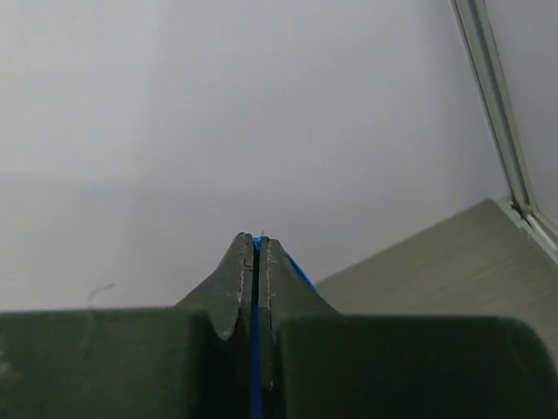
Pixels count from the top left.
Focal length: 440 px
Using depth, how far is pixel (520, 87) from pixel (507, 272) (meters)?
Roughly 0.294 m.

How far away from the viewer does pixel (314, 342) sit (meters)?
Roughly 0.035 m.

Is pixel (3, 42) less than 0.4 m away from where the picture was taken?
No.

